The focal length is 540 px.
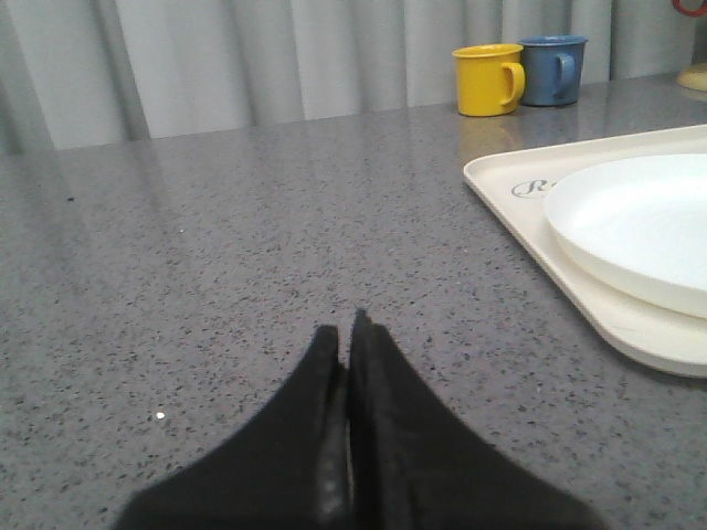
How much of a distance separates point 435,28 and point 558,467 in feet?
1.947

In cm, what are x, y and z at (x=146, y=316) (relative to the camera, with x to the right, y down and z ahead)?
(-11.4, 4.2, 29.9)

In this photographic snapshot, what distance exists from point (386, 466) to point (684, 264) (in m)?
0.264

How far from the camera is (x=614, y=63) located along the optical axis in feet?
2.337

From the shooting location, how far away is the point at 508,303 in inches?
10.67

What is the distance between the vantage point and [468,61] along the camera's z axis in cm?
59.7

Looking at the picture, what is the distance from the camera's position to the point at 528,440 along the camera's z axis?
193 millimetres

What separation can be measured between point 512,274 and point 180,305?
18.5 cm

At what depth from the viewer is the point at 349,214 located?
398mm

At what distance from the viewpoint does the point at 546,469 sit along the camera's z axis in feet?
0.595

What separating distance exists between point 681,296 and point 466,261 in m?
0.111

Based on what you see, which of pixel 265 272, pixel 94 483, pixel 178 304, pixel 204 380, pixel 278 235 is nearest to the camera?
pixel 94 483

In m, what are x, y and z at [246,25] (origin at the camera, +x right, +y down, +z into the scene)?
(-0.130, -0.260, 0.660)

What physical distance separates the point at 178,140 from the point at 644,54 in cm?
60.6

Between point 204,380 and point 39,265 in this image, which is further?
point 39,265

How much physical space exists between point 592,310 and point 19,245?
0.403 meters

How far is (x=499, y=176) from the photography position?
1.400ft

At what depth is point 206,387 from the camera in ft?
0.784

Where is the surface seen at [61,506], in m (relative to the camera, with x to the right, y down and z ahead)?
(-0.102, 0.093, 0.190)

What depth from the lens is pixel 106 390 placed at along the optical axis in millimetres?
246

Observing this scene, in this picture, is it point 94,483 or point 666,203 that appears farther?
point 666,203

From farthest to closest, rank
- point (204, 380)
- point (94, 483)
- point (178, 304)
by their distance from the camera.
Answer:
point (178, 304), point (204, 380), point (94, 483)

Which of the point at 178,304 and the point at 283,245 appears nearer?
the point at 178,304
